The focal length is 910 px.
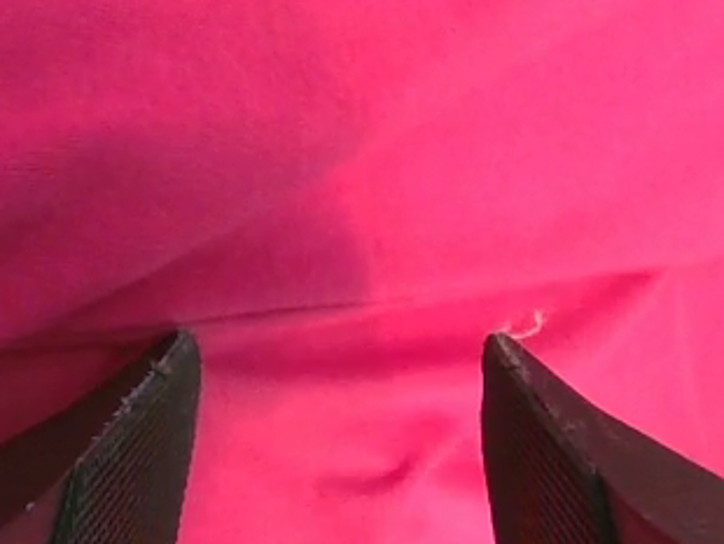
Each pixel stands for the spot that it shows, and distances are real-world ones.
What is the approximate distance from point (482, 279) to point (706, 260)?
0.119 meters

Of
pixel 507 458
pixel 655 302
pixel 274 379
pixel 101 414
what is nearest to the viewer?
pixel 101 414

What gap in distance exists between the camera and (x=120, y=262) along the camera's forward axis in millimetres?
130

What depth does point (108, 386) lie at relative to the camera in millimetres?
119

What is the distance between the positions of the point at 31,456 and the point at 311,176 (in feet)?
0.236

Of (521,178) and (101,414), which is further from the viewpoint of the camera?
(521,178)

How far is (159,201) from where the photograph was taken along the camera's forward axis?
5.17 inches

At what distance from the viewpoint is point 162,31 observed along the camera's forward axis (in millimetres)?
126

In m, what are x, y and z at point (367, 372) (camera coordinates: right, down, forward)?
(0.001, 0.019, 0.177)

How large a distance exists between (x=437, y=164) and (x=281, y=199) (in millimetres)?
40

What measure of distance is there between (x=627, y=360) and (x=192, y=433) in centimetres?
15.0

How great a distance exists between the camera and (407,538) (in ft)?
0.650

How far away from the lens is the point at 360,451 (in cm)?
18.2

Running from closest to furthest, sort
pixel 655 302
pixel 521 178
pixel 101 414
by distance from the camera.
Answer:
pixel 101 414 → pixel 521 178 → pixel 655 302

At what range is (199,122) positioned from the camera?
132 millimetres

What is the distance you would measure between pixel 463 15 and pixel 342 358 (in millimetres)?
68

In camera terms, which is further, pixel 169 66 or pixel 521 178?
pixel 521 178

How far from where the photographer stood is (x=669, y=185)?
0.244 meters

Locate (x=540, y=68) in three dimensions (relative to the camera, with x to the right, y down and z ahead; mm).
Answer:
(38, -43, 192)

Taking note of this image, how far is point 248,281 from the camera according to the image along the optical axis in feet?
0.490

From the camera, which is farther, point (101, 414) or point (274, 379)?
point (274, 379)

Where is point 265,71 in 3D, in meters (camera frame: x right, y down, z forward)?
(-0.015, -0.031, 0.139)
